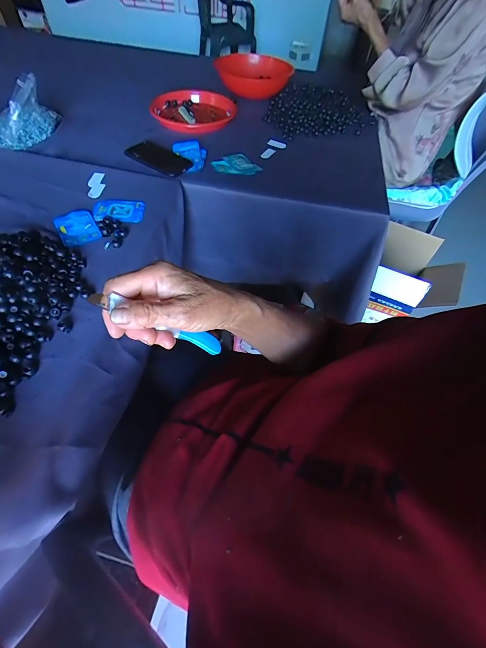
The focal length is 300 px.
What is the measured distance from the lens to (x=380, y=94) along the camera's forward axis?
89.8cm

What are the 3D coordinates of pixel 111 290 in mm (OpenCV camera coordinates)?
(-108, -27, 247)

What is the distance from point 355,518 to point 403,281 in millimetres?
1086

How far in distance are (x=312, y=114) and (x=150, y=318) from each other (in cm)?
94.6

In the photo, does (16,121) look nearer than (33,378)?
No

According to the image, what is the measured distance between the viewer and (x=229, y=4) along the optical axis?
1967 millimetres

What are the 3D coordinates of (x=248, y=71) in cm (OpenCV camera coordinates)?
(2.1, -87.8, 104.8)

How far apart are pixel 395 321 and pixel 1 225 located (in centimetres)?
66.2

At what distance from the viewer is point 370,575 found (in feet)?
0.48

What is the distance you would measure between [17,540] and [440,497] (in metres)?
0.44

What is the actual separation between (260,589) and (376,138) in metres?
1.09

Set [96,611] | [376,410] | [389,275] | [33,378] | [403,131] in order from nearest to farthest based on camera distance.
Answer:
[376,410] → [96,611] → [33,378] → [403,131] → [389,275]

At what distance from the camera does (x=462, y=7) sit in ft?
2.18

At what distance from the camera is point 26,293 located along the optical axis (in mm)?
433

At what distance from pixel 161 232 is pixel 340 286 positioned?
20.41 inches

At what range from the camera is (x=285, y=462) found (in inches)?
9.22

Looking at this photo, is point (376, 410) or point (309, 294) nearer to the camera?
point (376, 410)

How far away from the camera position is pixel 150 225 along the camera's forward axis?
599 mm

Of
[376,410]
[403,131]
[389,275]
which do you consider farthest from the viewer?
[389,275]

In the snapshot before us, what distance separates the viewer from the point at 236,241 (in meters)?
0.78

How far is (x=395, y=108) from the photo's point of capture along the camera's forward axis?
0.87 meters

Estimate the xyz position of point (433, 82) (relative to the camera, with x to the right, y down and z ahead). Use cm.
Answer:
(50.1, -63.7, 79.4)

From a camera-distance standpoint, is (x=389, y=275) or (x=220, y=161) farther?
(x=389, y=275)
